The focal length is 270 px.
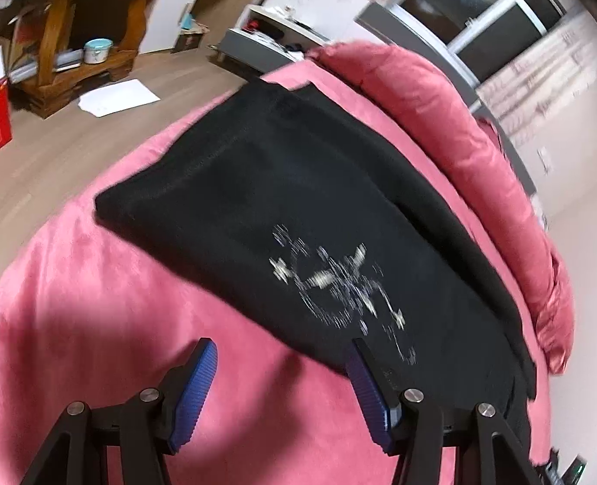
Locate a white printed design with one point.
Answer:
(339, 289)

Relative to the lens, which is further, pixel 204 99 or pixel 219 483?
pixel 204 99

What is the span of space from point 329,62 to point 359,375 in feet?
2.31

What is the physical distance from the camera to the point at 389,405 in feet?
0.22

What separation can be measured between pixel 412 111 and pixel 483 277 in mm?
448

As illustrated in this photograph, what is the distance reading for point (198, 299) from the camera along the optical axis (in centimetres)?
12.5

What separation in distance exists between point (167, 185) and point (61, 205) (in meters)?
0.63

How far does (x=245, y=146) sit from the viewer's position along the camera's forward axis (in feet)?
0.66

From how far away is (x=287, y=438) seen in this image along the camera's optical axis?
0.358 feet

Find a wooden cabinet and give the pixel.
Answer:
(79,34)

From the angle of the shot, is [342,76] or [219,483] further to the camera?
[342,76]

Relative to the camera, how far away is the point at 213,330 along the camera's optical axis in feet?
0.40

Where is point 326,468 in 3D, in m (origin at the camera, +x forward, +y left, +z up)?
(0.108, -0.018, -0.124)

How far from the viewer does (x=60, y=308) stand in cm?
8.2

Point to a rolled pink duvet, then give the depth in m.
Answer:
(461, 142), 0.556 m

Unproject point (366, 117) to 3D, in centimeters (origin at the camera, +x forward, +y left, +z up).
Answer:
(45.6, -13.0, 23.9)

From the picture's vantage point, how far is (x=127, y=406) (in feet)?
0.18

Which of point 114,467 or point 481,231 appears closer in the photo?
point 114,467

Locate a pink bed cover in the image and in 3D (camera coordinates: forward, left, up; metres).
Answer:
(84, 298), at (0.092, 0.099, -0.023)

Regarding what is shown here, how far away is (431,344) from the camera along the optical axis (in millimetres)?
213

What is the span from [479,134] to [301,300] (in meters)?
0.76
